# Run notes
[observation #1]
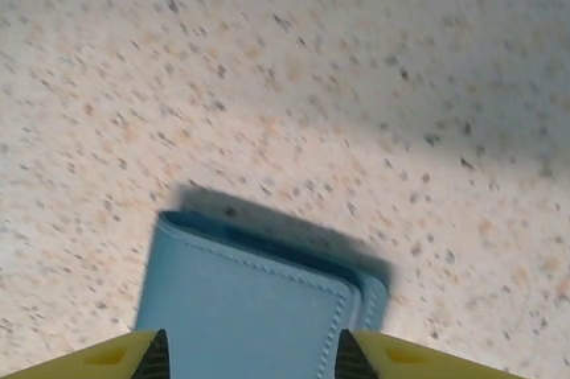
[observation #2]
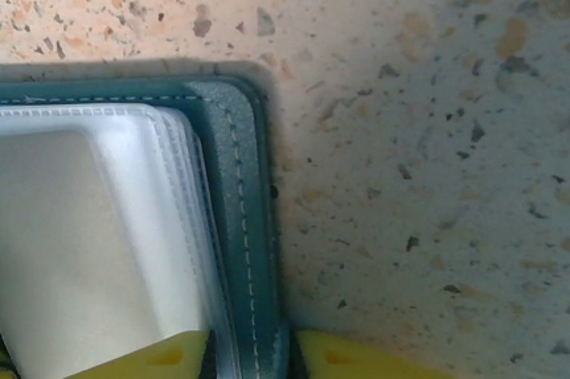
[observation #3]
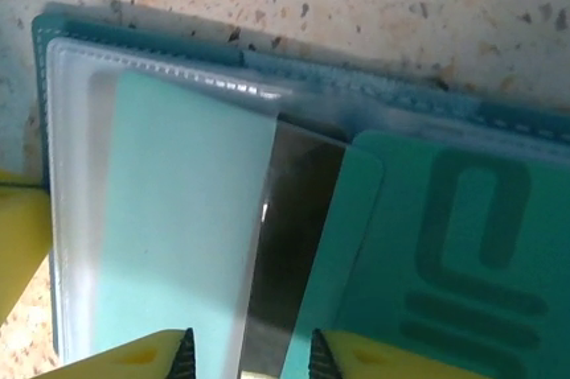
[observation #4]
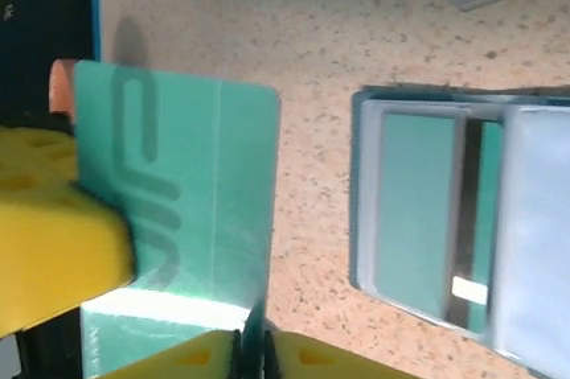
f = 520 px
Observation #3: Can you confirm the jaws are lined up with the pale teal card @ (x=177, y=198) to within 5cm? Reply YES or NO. YES
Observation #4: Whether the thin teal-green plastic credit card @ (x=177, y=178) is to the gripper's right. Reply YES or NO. NO
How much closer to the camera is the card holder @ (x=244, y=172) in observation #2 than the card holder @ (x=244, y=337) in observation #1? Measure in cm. 8.9
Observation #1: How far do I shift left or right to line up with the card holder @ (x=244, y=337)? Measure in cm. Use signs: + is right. -0.2
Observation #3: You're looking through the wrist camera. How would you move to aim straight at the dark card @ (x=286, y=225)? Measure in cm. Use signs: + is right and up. (0.6, 1.9)
